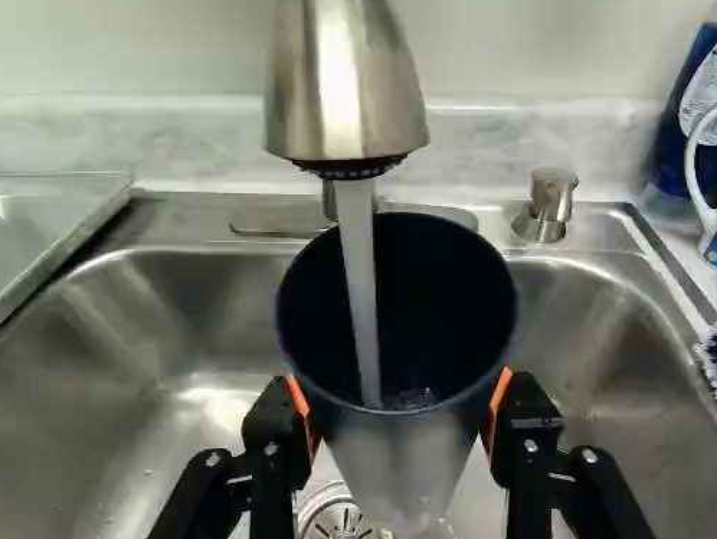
The estimated depth of the sink @ x=118, y=414 from the camera is 39 cm.
Compared with the point at x=45, y=461, the point at x=631, y=182 is farther from the lens by 5 cm.
Depth-wise, of the point at x=134, y=496 and the point at x=187, y=386, the nearer is the point at x=134, y=496.
Depth comparison of the point at x=627, y=75 and the point at x=215, y=176: the farther is the point at x=215, y=176.
The point at x=185, y=28 has a depth from the camera of 39 cm.
distance from the point at x=215, y=176 to the point at x=185, y=28 is roughly 15 cm
Straight-line distance, the sink @ x=118, y=414 to the point at x=45, y=461: 8 cm.
